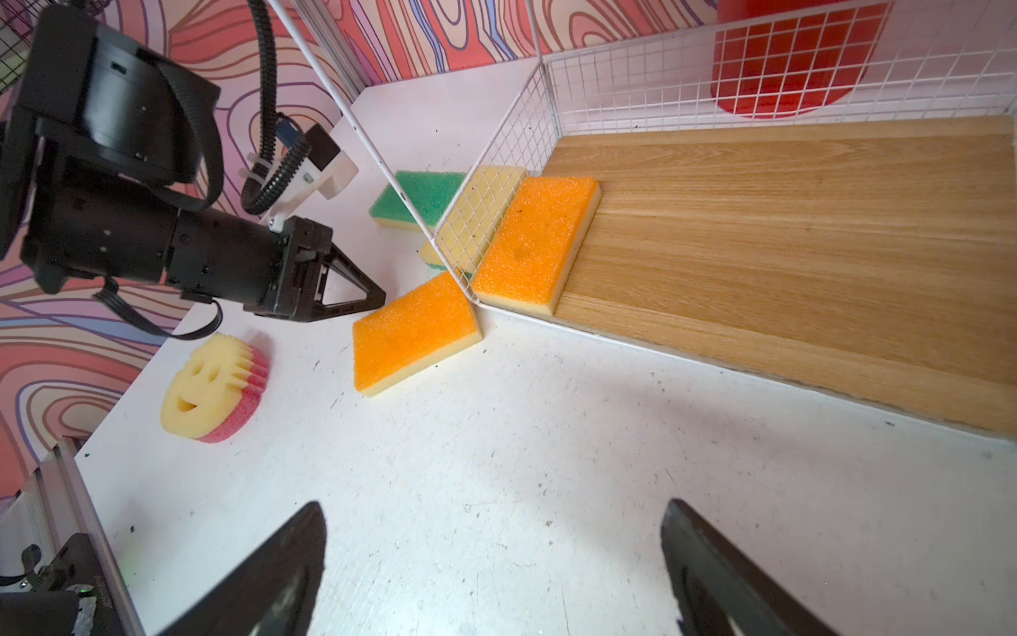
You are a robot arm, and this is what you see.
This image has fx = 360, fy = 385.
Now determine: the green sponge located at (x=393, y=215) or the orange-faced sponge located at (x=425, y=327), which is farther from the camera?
The green sponge

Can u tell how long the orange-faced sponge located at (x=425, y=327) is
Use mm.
Approximately 115 millimetres

